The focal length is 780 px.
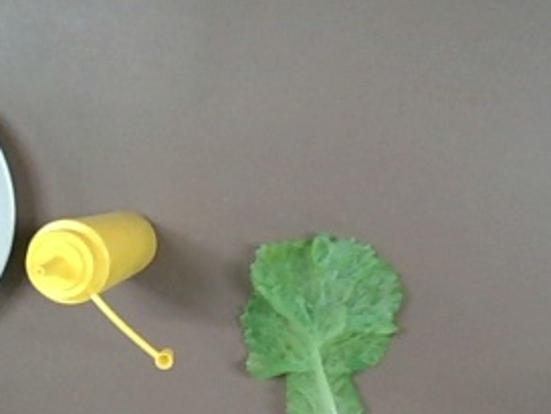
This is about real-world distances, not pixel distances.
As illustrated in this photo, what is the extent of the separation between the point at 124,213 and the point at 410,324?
0.733 feet

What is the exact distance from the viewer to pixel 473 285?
56.9cm

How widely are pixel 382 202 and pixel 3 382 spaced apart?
1.054 ft

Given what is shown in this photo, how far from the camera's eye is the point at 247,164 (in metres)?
0.574

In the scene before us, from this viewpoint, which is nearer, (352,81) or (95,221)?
(95,221)

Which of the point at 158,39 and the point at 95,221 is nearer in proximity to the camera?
the point at 95,221

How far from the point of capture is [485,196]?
1.852 feet

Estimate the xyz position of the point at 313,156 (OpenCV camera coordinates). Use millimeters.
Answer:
(28, -35, 570)

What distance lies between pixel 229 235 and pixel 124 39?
0.513ft

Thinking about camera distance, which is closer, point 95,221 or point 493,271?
point 95,221

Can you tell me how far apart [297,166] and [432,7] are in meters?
0.143

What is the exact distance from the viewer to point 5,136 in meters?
0.583

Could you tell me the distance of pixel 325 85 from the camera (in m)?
0.567

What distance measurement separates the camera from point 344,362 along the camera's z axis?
0.565 metres

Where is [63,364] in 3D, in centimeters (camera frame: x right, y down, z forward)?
(-16.3, 12.1, 59.1)

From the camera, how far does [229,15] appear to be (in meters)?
0.568

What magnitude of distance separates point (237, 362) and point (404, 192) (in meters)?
0.177

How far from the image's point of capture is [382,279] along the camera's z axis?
1.856 feet

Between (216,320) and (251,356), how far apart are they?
38 mm

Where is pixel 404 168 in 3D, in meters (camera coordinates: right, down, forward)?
(0.092, -0.026, 0.567)

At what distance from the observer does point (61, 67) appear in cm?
57.7
